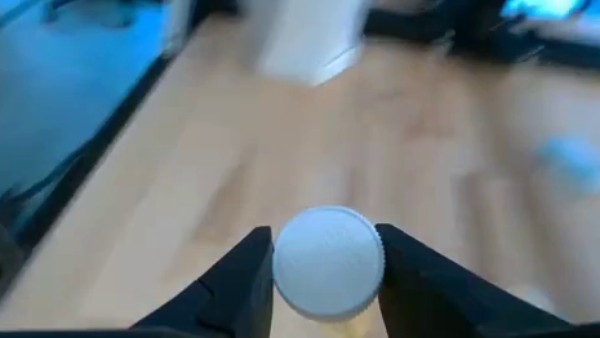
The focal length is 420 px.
How far back from the lens is the yellow bottle at (330, 263)?
Answer: about 9.6 cm
At what distance from the camera does the surface at (342, 219) appear?
Answer: about 10.0 cm
Could you tell me how far apart the surface at (31, 30) and the surface at (342, 219) really are?
Answer: about 232.6 cm
From where this photo was taken, how far away is the surface at (31, 30)?
Answer: about 192.6 cm
which one is more distant the surface at (502, 271) or the surface at (551, 66)
Answer: the surface at (551, 66)
Let me check the distance from the yellow bottle at (330, 263) to the surface at (478, 225).
Answer: about 28.8 cm
Give the depth of the surface at (565, 123) relative to the camera.
Answer: about 45.7 cm
I'm wondering how far the surface at (551, 66) is from the surface at (164, 130).
Answer: about 48.4 cm
